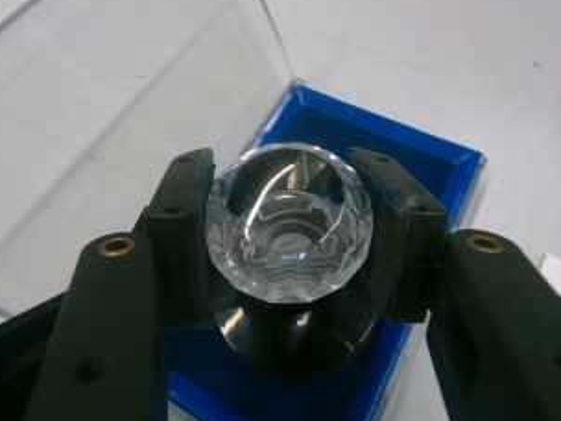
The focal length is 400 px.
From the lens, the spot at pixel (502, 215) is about 0.164 metres away.
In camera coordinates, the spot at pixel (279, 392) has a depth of 0.122 metres.
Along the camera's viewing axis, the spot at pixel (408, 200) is 0.084 metres out.
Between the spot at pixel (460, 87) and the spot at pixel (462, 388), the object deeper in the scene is the spot at pixel (460, 87).
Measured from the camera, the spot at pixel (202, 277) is 0.085 metres away.
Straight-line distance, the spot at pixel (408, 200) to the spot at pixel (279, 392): 0.074 metres.
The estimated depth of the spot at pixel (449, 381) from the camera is 0.074 metres.
